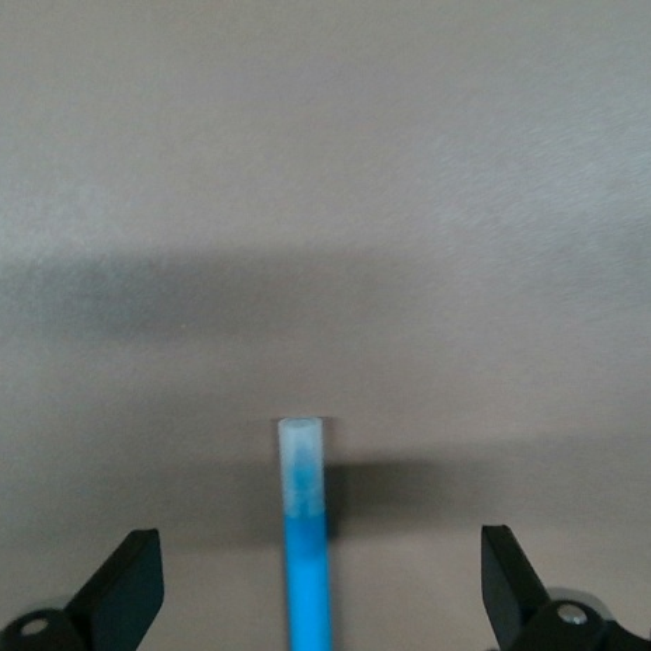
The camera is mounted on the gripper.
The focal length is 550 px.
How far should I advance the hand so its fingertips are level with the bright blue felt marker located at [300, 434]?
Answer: It's 1.5 in.
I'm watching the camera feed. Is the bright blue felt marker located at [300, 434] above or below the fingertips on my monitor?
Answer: The bright blue felt marker located at [300, 434] appears above the fingertips in the image.
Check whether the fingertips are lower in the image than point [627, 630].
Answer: No.
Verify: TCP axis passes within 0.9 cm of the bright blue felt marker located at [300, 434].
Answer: No.
